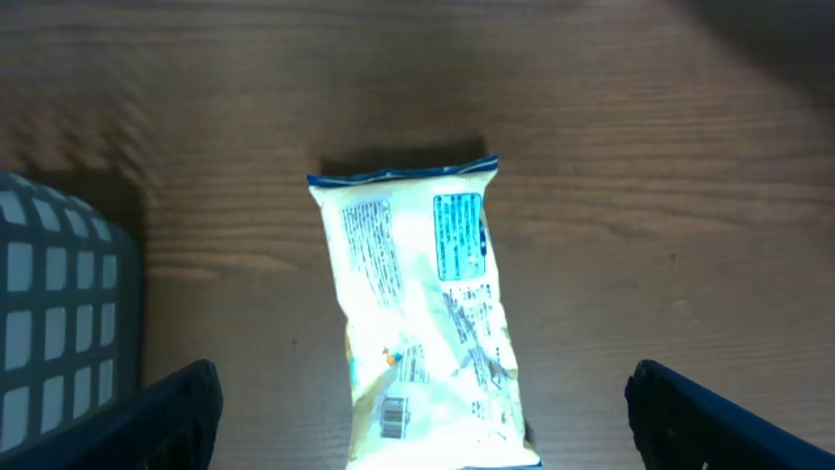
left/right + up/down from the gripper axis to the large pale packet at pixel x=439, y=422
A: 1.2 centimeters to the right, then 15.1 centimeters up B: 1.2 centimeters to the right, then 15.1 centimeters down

B

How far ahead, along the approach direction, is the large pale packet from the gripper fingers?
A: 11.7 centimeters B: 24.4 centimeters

A

